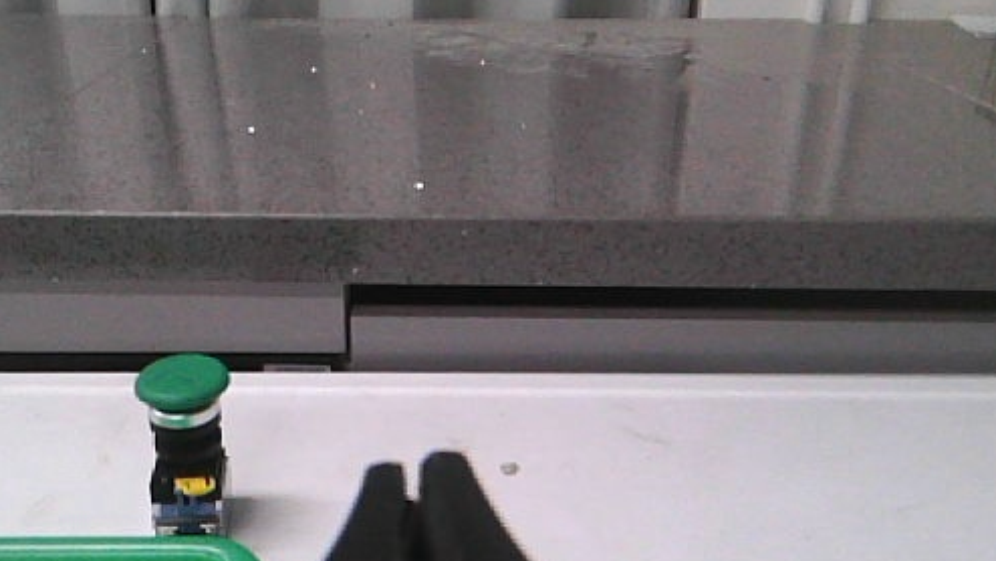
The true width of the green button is 3.7 centimeters.
